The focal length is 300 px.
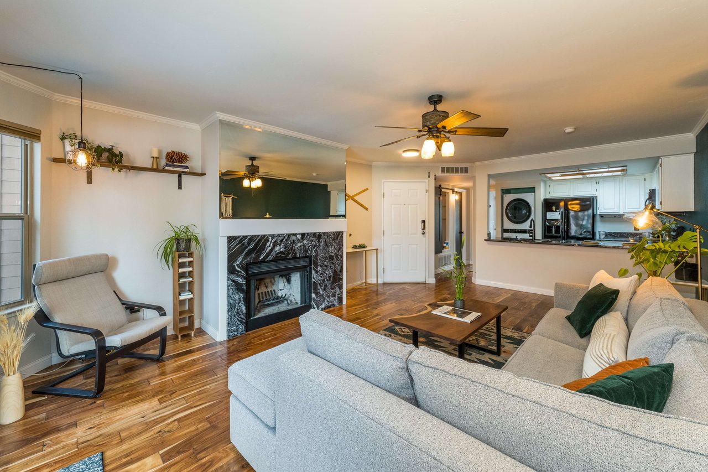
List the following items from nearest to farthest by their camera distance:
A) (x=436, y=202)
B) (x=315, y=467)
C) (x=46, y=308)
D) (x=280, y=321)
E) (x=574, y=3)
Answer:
1. (x=315, y=467)
2. (x=574, y=3)
3. (x=46, y=308)
4. (x=280, y=321)
5. (x=436, y=202)

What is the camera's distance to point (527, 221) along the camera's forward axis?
21.3 ft

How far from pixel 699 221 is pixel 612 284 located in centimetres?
238

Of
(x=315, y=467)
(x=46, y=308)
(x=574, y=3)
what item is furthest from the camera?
(x=46, y=308)

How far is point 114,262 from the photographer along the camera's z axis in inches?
121

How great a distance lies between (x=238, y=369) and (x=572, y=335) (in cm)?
240

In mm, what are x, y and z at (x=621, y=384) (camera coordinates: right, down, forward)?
(816, 452, 899)

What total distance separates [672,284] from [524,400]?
11.5ft

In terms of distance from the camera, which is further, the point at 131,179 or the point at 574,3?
the point at 131,179

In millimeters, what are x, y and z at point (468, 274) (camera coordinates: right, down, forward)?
(2745, 913, 7062)

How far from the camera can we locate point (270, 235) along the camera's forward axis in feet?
12.1

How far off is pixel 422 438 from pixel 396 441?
76 mm

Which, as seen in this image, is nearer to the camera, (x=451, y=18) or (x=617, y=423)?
(x=617, y=423)

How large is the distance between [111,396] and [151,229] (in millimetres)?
1726

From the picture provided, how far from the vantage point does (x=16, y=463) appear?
1.61m

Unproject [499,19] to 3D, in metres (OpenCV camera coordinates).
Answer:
(0.85, -1.27, 1.73)

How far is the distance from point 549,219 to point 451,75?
5191mm

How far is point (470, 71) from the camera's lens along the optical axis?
7.63 ft

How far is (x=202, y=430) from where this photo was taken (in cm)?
187

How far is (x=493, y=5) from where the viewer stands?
1617 millimetres

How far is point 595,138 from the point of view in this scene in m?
4.17

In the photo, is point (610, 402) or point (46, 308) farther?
point (46, 308)

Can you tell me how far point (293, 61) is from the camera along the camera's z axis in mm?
2193
